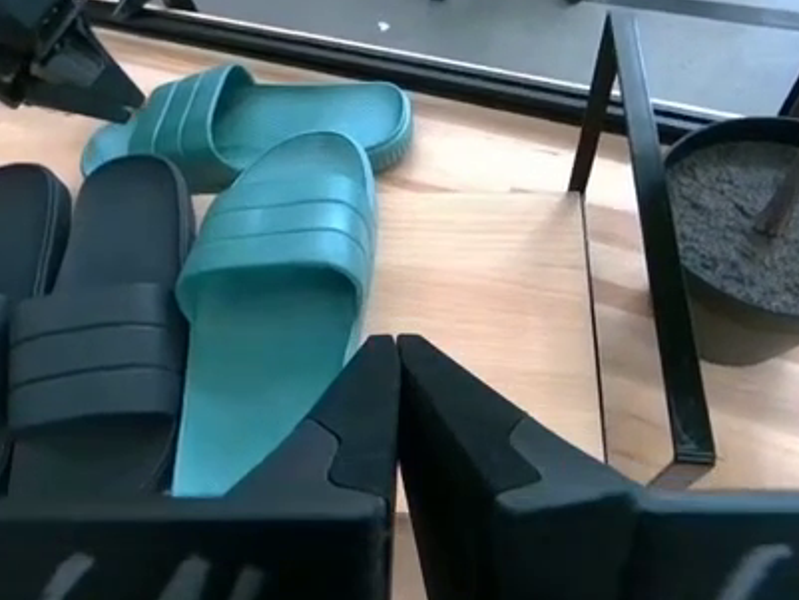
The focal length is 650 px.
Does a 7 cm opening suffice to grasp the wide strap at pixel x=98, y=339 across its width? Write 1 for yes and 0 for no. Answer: 0
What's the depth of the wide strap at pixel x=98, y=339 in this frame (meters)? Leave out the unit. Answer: 0.333
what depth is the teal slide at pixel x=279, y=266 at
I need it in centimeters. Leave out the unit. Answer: 33.0
